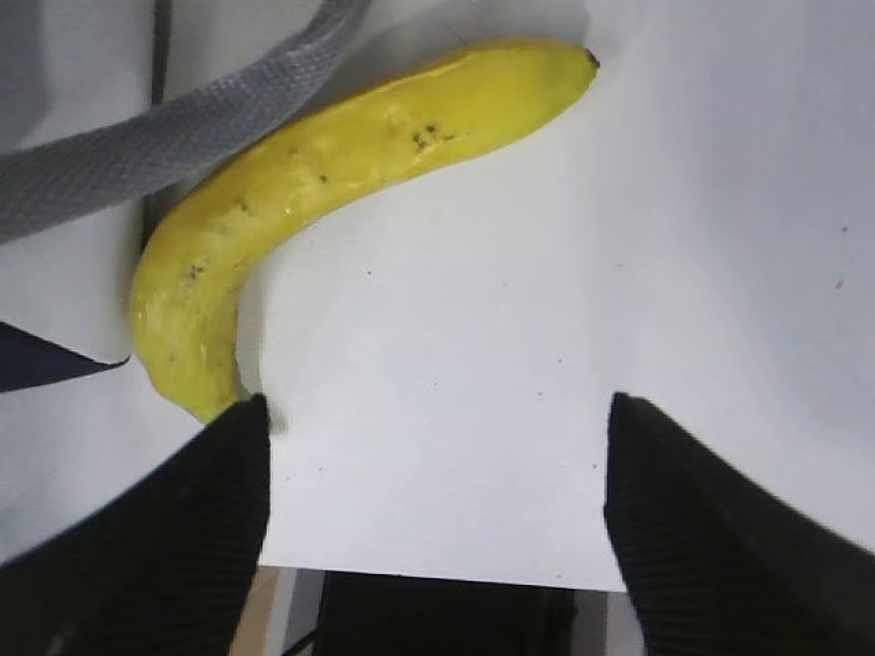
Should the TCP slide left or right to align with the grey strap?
left
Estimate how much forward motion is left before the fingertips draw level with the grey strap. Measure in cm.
5.5
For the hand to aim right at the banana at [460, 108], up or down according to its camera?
up
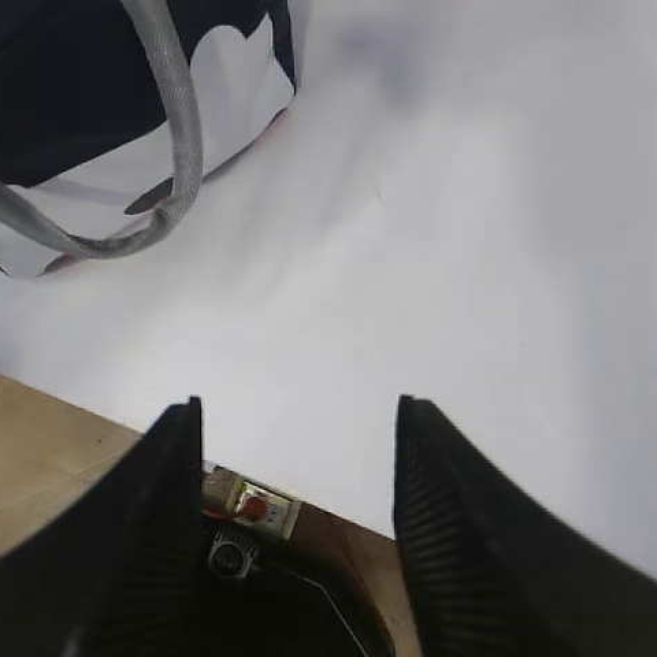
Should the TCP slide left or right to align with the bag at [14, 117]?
left
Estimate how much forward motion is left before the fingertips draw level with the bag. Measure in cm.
19.6
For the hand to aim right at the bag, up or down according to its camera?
up
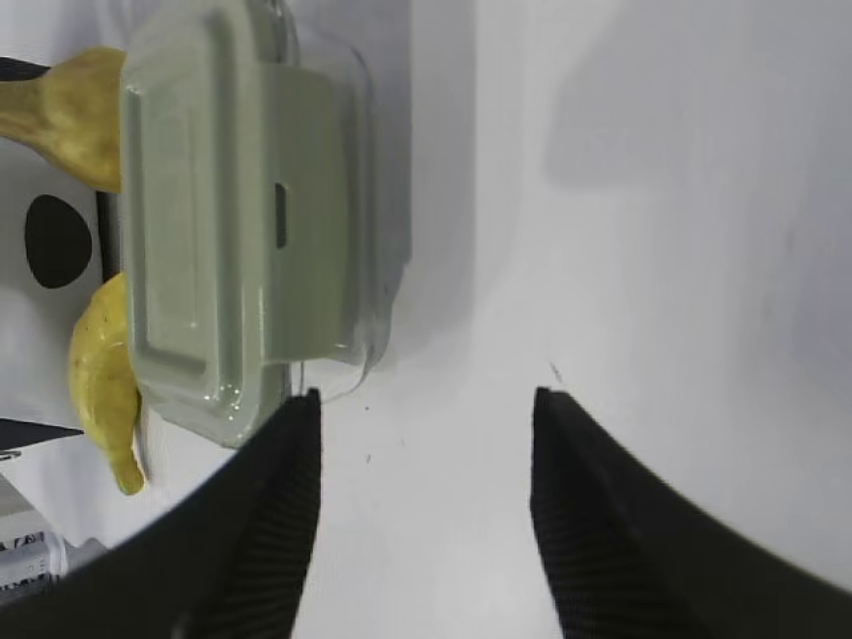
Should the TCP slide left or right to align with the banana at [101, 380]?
left
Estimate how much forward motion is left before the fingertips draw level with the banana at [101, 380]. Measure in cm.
22.0
